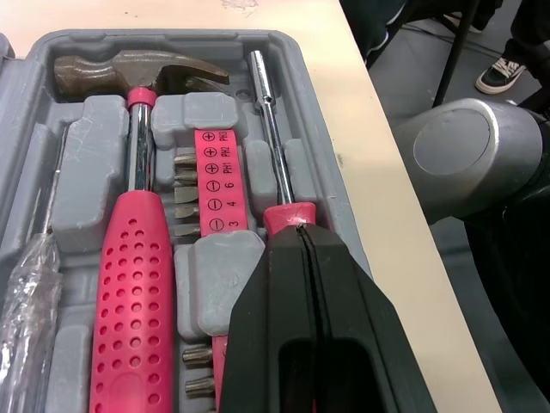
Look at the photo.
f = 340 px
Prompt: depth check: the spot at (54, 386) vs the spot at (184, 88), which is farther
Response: The spot at (184, 88).

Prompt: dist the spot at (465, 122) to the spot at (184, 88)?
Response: 21.6 centimetres.

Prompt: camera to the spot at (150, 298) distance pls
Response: 9.7 centimetres.

